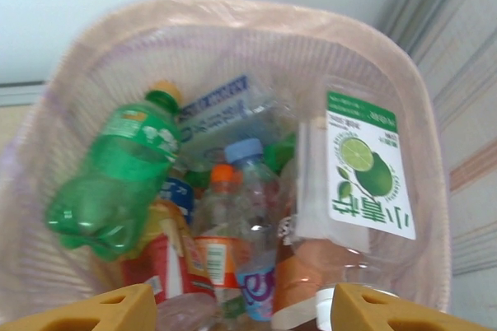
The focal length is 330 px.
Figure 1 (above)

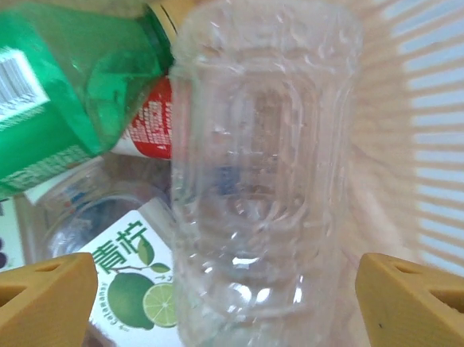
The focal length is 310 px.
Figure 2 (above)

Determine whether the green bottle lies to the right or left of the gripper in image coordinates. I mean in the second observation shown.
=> Left.
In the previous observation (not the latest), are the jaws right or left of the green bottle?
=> Right.
